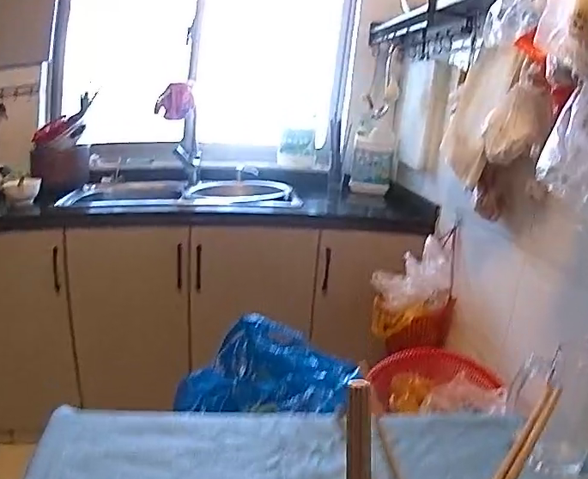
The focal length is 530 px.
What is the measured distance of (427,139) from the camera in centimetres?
159.7

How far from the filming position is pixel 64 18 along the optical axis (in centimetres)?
182.5

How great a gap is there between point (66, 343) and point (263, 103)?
112.9 cm

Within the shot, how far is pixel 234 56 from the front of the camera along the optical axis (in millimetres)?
1972

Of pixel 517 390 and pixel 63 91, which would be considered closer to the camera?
pixel 517 390

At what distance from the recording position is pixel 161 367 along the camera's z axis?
1549mm

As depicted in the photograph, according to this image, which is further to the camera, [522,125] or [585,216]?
[522,125]

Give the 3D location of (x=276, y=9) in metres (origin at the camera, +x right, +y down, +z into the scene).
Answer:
(-0.088, -0.910, 1.947)

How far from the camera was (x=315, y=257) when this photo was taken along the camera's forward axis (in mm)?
1532

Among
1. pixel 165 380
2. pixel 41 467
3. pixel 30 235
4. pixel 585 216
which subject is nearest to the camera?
pixel 41 467

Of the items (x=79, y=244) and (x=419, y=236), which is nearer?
(x=79, y=244)

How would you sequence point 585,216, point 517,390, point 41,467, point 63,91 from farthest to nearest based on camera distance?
point 63,91 → point 585,216 → point 517,390 → point 41,467

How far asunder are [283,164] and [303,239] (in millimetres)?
591

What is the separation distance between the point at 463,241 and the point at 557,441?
2.774 feet

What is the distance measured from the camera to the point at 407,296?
132.3 cm

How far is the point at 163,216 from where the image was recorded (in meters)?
1.45

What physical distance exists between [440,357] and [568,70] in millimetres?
635

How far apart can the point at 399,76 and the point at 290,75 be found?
0.43 m

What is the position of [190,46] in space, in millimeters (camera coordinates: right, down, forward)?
(-403, -755, 1928)

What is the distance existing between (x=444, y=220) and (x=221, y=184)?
2.528 ft

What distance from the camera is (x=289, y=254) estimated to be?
1520 millimetres

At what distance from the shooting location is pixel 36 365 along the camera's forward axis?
150.1 centimetres

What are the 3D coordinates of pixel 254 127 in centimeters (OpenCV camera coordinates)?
(-15.8, -44.0, 204.1)
